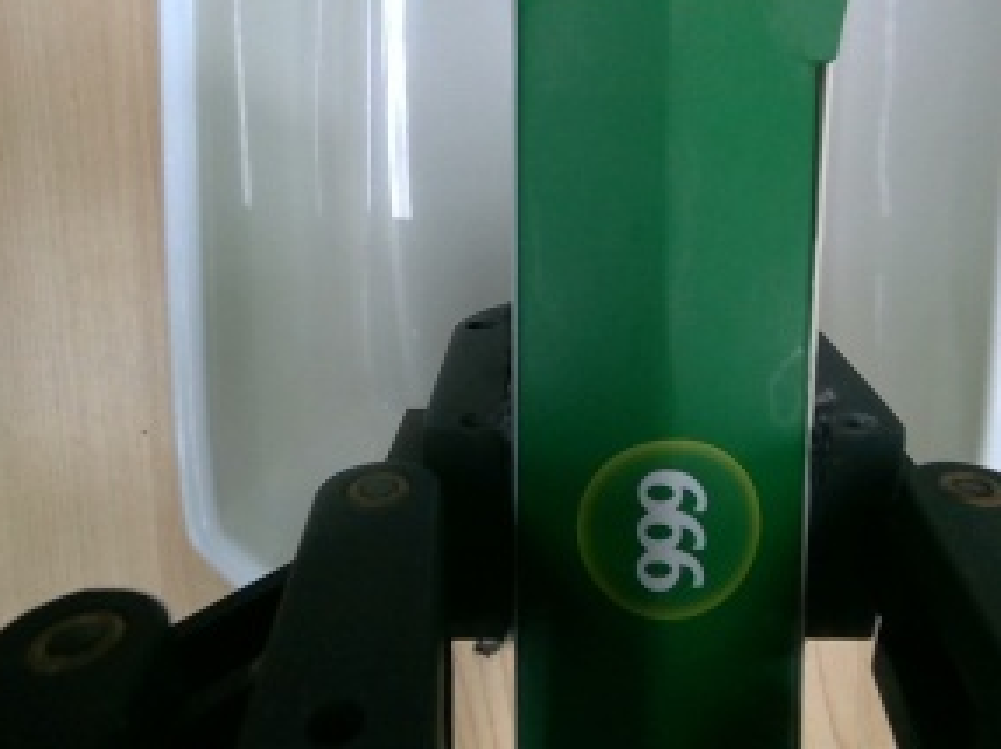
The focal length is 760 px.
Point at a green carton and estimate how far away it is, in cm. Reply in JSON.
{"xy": [670, 61], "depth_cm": 6.8}
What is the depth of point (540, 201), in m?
0.072
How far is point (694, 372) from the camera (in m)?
0.072
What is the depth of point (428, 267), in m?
0.282
